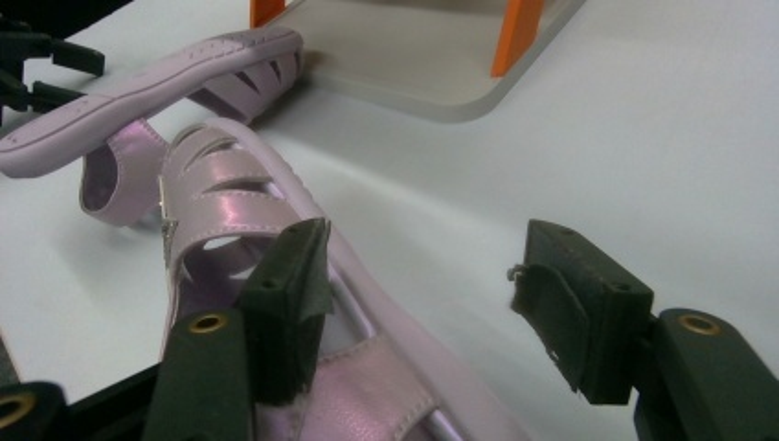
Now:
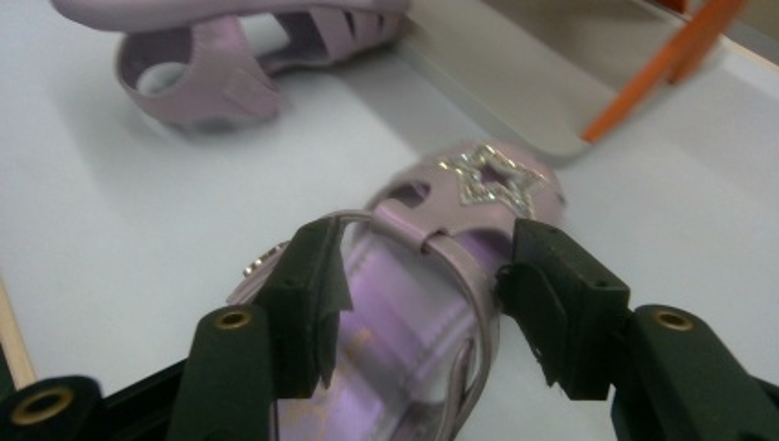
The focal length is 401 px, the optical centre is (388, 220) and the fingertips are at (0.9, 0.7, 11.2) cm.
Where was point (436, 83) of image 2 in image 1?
[351, 93]
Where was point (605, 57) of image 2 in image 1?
out of view
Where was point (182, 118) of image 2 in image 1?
[134, 217]
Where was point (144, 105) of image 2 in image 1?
[106, 220]
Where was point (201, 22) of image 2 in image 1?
[115, 135]
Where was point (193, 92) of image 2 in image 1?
[131, 193]
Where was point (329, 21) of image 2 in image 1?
[228, 87]
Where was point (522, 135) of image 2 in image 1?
[435, 101]
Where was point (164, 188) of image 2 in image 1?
[139, 278]
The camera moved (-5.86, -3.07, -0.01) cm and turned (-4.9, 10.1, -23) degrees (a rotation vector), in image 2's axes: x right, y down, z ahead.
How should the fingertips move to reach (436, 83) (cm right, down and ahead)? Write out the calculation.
Match in image 1: (351, 93)
Lens distortion: small
Without the rotation = (351, 93) rotated by (4.9, -10.1, 23) degrees = (341, 33)
Parallax in x = 341 - 436 = -95 px
Pixels from centre = 341 - 388 = -47 px
Depth = (focal length × move right - pixels from centre × move ahead) / parallax = (401 × (-5.86) - (-47) × (-0.01)) / (-95) = (-2349.86 - 0.47) / (-95) = -2350.33 / (-95) = 24.7 cm
Right of the camera = (x - centre x) × depth / focal length = (436 - 388) × 24.7 / 401 = 3.0 cm
Down from the camera = (y - centre y) × depth / focal length = (83 - 220) × 24.7 / 401 = -8.4 cm
From the fingertips = (right, down, depth) - fingertips = (3.0, -8.4, 24.7) - (0.9, 0.7, 11.2) = (2.1, -9.1, 13.5) cm
Would closing now pinch that exact spot? no
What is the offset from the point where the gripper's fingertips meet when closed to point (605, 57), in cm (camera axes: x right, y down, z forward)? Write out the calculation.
Match in image 1: out of view, so can't triangulate
Estimated depth ≈ 28.8 cm
Right of the camera = (x - centre x) × depth / focal length = (605 - 388) × 28.8 / 401 = 15.6 cm
Down from the camera = (y - centre y) × depth / focal length = (57 - 220) × 28.8 / 401 = -11.7 cm
From the fingertips = (right, down, depth) - fingertips = (15.6, -11.7, 28.8) - (0.9, 0.7, 11.2) = (14.7, -12.4, 17.6) cm
Would closing now pinch that exact spot? no
